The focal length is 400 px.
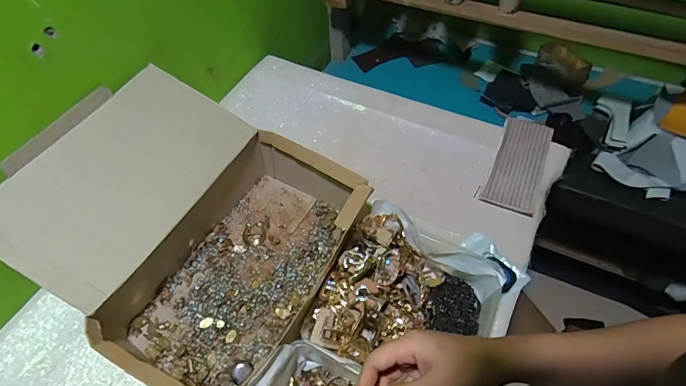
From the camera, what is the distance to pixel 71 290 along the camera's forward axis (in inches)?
17.45

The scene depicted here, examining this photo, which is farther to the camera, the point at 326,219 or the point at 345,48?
the point at 345,48

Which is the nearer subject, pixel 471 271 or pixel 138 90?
pixel 471 271

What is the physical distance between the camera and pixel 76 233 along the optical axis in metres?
0.48

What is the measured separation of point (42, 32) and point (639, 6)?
961 millimetres

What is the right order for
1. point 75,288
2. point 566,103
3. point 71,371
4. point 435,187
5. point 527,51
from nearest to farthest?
point 75,288, point 71,371, point 435,187, point 566,103, point 527,51

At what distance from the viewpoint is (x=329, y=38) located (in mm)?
1013

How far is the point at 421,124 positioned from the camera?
71.4 cm

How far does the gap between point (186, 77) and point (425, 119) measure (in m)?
0.42

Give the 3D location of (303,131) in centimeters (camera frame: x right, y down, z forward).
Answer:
(-7.1, -11.1, 73.3)

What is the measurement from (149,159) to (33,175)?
0.425ft

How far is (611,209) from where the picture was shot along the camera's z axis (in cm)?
77.0

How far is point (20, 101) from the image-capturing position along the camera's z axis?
1.520ft

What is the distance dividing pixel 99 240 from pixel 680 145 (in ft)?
3.17

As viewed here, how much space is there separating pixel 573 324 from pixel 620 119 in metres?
0.66

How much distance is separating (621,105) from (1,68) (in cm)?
104.4

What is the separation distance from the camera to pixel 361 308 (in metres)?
0.47

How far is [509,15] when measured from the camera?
721 millimetres

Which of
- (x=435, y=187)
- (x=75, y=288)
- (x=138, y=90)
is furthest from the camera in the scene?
(x=435, y=187)

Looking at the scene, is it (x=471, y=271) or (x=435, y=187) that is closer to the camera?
(x=471, y=271)

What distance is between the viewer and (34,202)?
479mm

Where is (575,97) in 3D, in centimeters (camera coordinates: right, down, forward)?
(52.0, -21.4, 90.1)

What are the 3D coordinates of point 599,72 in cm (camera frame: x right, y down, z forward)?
(61.9, -29.1, 97.6)
